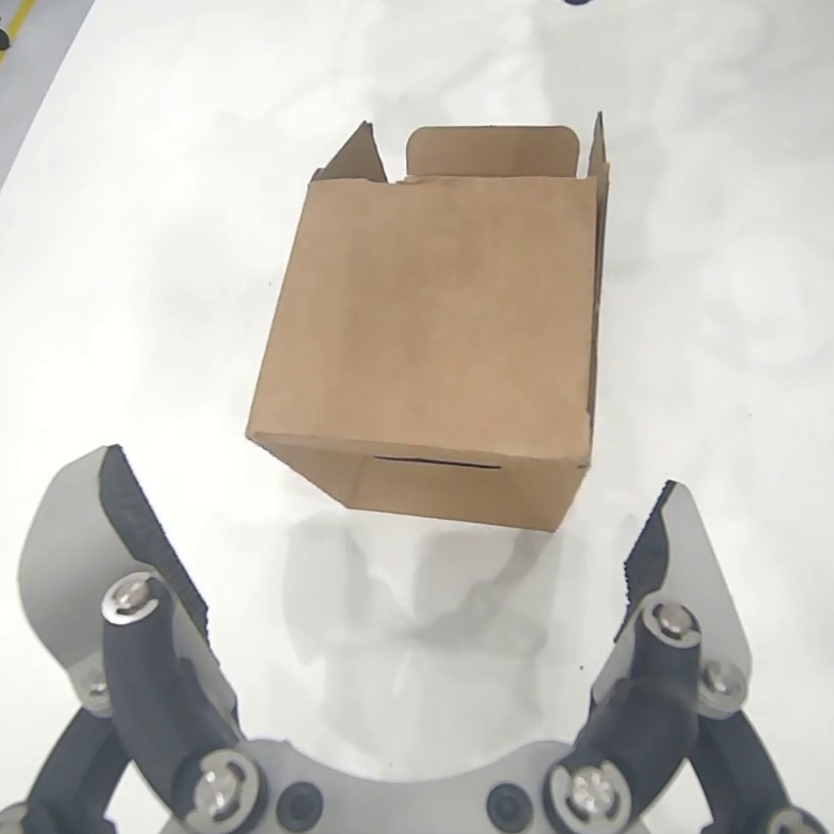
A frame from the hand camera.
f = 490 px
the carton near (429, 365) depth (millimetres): 114
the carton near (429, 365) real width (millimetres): 79
